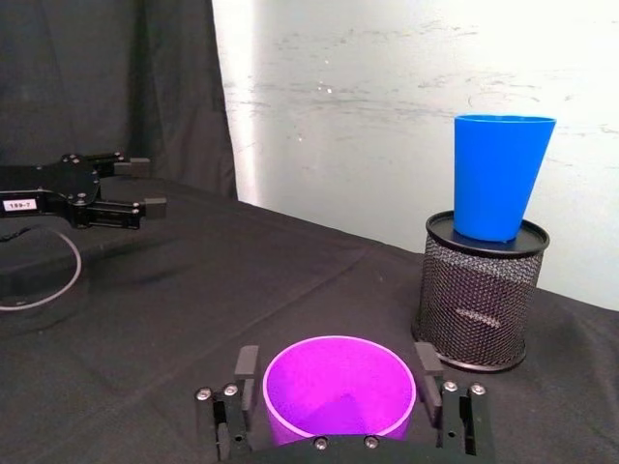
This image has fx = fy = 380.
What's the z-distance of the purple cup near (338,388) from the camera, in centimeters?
about 16.7 cm
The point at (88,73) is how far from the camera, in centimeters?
about 71.8 cm
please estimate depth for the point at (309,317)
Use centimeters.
about 34.7 cm
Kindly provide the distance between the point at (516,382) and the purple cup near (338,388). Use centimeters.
about 17.4 cm
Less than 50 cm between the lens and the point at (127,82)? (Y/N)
N
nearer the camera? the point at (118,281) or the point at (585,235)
the point at (118,281)
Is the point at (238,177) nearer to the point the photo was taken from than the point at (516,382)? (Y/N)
N
